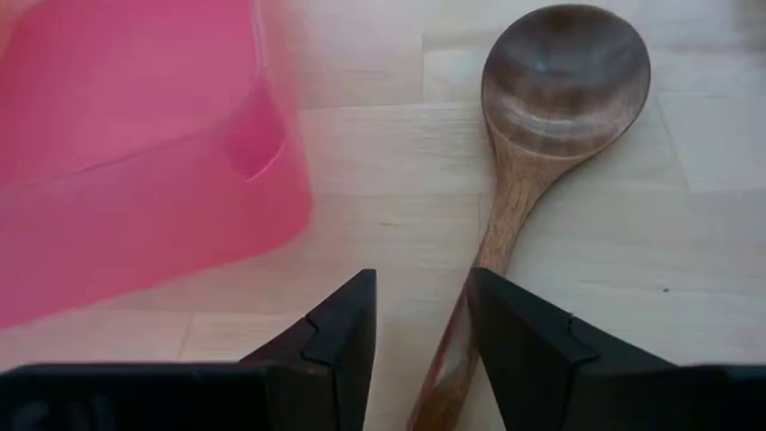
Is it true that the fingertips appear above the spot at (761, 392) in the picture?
Yes.
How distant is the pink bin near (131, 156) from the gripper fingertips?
Around 145 millimetres.
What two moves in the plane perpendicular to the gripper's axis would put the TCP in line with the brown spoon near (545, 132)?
44 millimetres right, then 37 millimetres up.
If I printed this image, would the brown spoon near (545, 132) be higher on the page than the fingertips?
Yes.
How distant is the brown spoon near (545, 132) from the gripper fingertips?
Around 68 millimetres.
